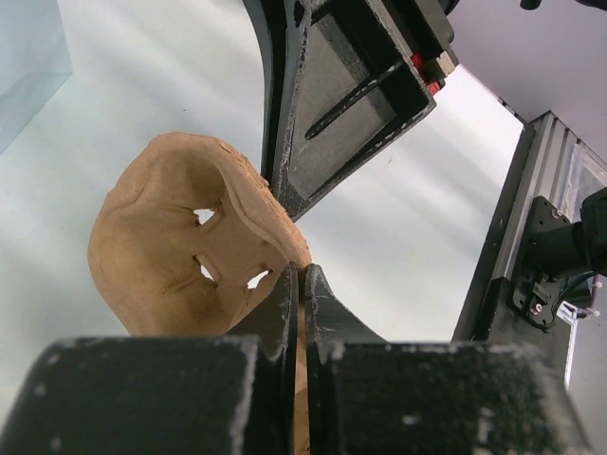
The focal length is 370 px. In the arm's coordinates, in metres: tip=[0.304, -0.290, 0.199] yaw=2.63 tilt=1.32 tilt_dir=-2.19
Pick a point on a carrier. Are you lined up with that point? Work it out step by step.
Carrier: pixel (171, 227)
Going straight down, the gripper lands at: (219, 336)
Gap right in the picture ≈ -0.051 m
Gap up in the picture ≈ 0.032 m
Picture right, in the arm's axes = (cos(yaw), sin(yaw)) = (cos(2.63), sin(2.63)) = (-0.872, 0.490)
Picture up, in the arm's axes = (-sin(yaw), cos(yaw)) = (-0.490, -0.872)
Move = gap right × picture right + gap up × picture up = -0.051 × (-0.872, 0.490) + 0.032 × (-0.490, -0.872) = (0.029, -0.053) m
Target = tip + move = (0.304, -0.290) + (0.029, -0.053) = (0.333, -0.343) m
Distance to move = √(0.029² + (-0.053)²) = 0.060 m
Lined up (within 0.02 m)? 0.060 ≥ 0.02, so no
